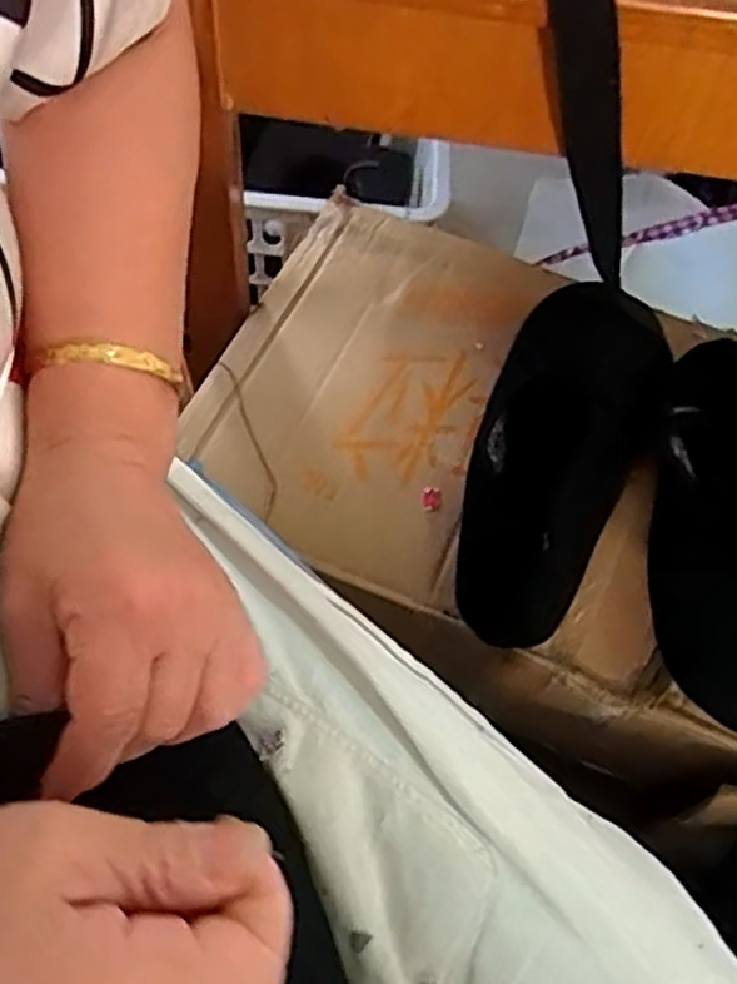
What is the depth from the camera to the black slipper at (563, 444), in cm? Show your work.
Edge pixels: (628, 297), (467, 626)
True span across the view: about 23.4 cm
Apparent span = sqrt((628 - 467)^2 + (626 - 297)^2) = 366 px
Focal length: about 880 px
Depth = focal length * true span / apparent span = 880 * 23.4 / 366 = 56.3 cm
